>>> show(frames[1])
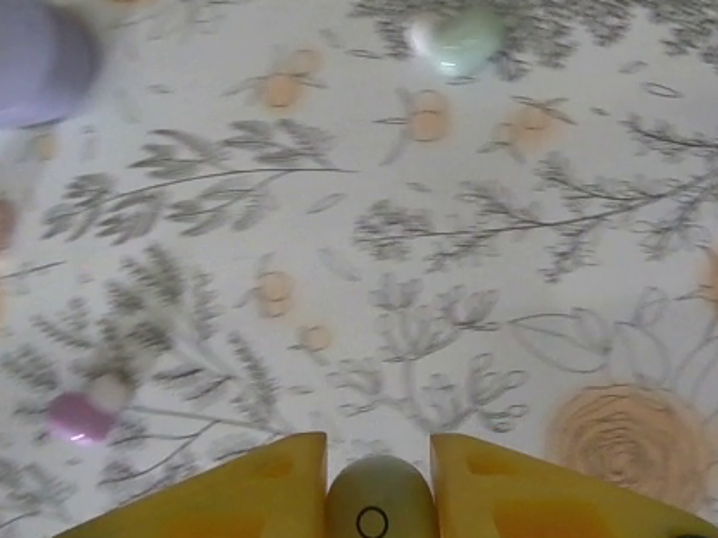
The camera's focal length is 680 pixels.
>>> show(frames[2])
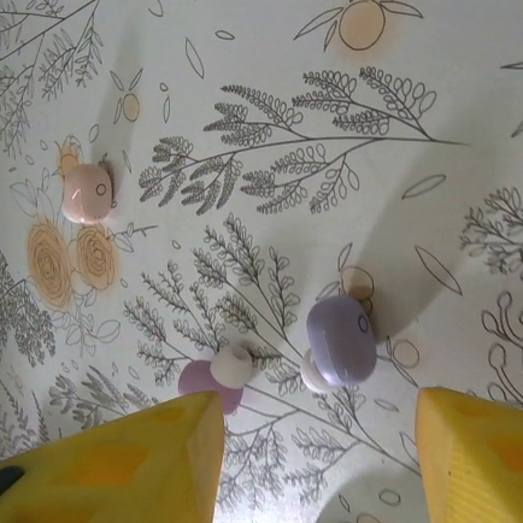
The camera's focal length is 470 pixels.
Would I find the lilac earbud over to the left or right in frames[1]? Left
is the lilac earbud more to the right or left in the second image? Right
